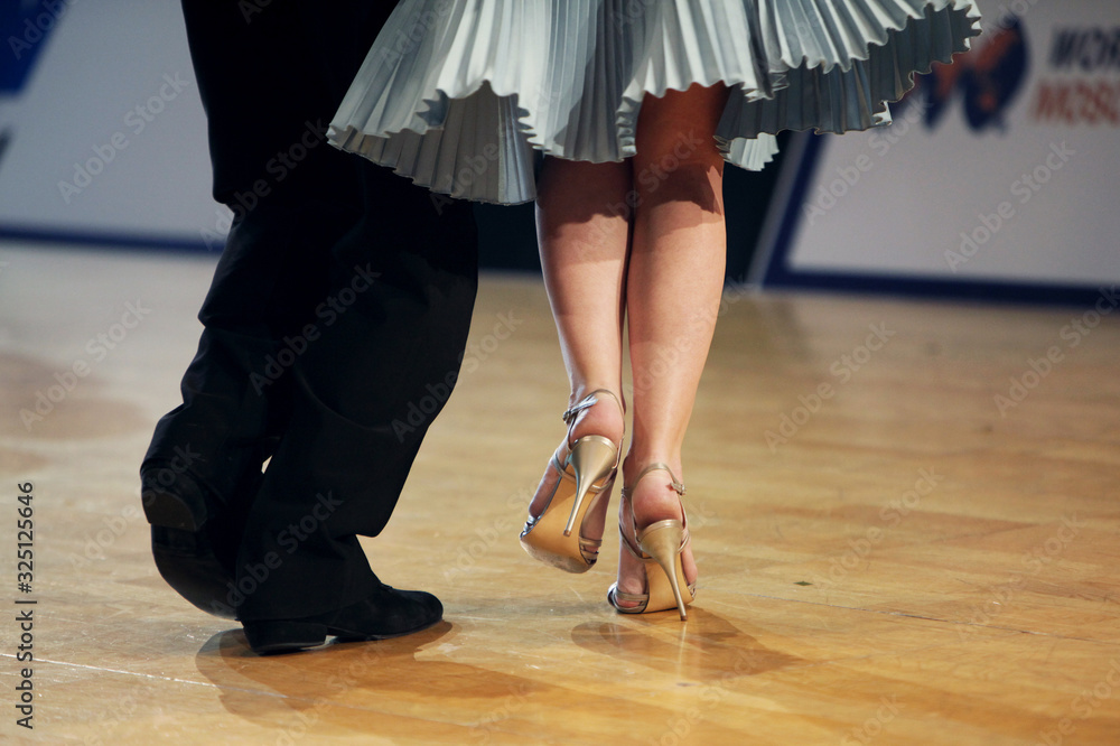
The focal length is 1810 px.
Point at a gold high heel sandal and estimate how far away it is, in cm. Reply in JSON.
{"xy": [572, 496], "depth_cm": 193.3}
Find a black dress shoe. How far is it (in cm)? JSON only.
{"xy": [348, 622], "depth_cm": 188.7}
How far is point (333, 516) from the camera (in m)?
1.850
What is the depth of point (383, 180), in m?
1.897
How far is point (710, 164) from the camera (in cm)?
201.0
